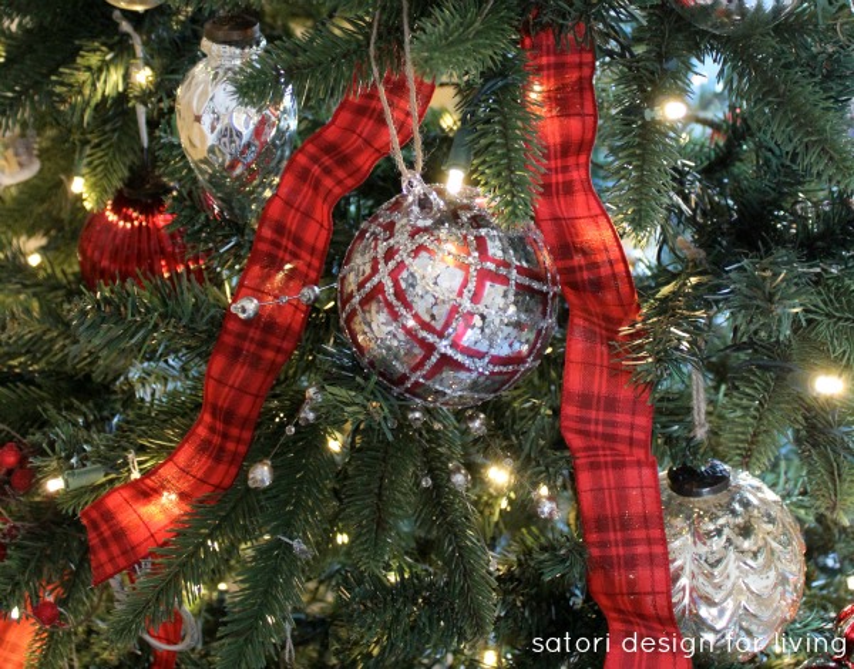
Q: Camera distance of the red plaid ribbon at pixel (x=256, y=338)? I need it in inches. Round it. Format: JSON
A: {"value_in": 27}
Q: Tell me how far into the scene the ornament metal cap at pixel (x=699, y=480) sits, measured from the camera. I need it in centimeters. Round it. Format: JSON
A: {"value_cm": 68}
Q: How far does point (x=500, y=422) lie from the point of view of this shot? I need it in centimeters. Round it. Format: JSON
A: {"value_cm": 75}
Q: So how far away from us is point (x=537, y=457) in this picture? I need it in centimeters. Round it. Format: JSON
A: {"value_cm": 73}
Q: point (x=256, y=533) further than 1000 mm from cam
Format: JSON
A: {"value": false}
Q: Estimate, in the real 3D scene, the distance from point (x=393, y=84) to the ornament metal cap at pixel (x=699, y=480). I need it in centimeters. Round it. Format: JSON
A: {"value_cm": 23}
